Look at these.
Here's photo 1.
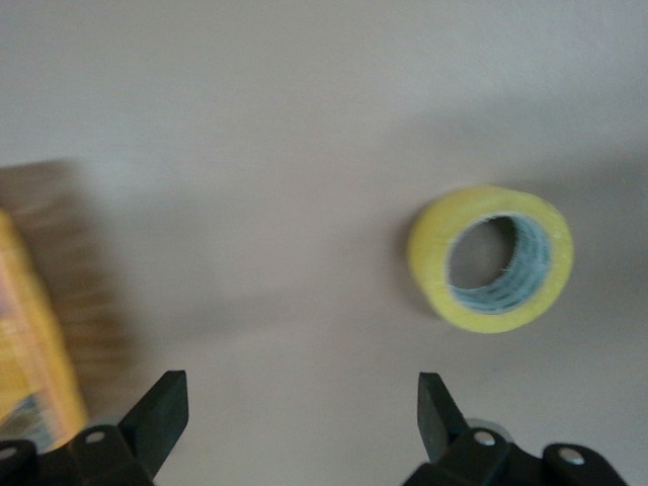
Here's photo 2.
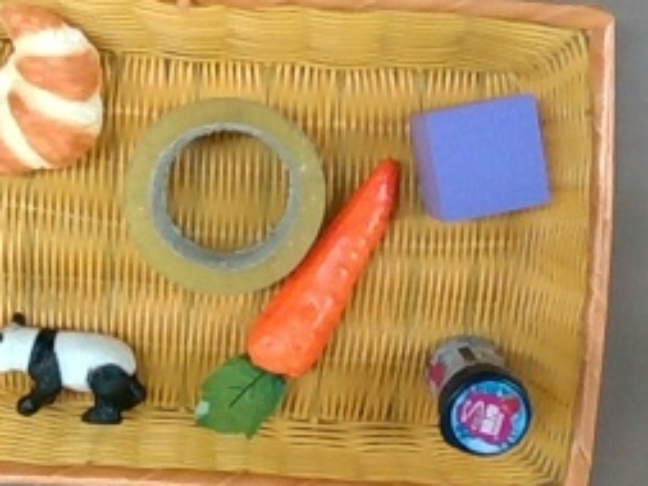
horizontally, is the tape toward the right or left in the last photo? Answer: Left.
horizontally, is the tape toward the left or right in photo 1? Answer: Right.
